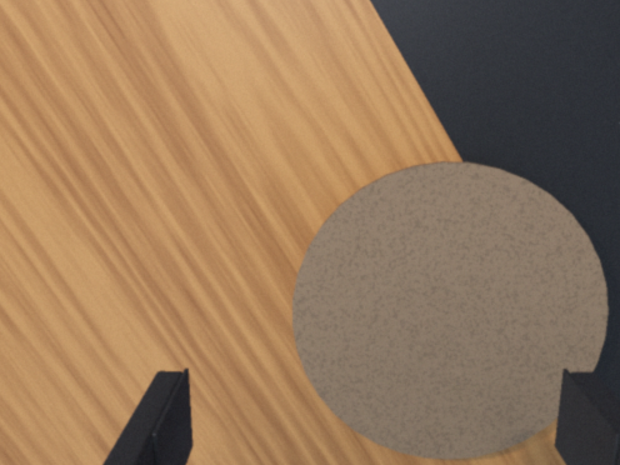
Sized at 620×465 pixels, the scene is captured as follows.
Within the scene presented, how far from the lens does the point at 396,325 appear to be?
17.9 centimetres

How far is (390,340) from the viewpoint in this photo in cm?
18.0

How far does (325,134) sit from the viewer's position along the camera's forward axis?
0.17 m

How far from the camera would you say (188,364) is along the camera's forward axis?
0.634 feet

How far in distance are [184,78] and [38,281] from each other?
3.30 inches

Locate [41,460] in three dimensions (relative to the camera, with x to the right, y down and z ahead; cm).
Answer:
(-9.5, 8.1, 20.7)

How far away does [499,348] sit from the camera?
177 millimetres

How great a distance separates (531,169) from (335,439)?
0.11m

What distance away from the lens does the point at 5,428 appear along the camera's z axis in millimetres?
205

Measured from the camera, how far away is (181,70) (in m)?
0.17

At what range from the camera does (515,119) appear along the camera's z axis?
0.546ft

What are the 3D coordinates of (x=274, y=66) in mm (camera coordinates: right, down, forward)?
(-11, -50, 169)

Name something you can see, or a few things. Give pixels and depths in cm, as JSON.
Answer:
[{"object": "coaster", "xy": [448, 309], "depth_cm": 17.6}]
